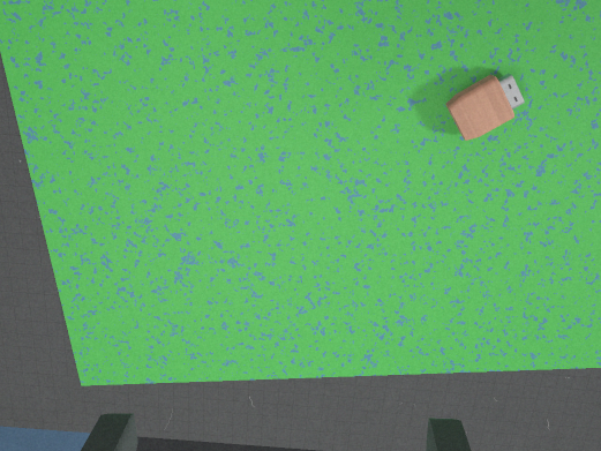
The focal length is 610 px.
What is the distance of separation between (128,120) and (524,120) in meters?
0.186

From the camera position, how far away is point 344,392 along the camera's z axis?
0.343 metres

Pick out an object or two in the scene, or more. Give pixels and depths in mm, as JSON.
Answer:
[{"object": "plug", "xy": [485, 105], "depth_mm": 271}]

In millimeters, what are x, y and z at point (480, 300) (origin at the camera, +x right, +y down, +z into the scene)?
(95, 39, 319)

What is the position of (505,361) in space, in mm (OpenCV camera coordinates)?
(113, 75, 332)

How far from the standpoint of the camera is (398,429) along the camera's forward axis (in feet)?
1.153

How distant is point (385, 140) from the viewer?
29.0 centimetres

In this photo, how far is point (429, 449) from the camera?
5.16 inches

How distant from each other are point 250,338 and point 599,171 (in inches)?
7.72

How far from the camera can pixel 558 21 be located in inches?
10.54

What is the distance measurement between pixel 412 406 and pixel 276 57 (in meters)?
0.206

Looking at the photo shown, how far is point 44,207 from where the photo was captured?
1.011 ft

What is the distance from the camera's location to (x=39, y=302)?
0.329m

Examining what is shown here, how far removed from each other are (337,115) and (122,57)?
101mm

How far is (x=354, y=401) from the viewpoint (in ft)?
1.133

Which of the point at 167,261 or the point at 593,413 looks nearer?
the point at 167,261
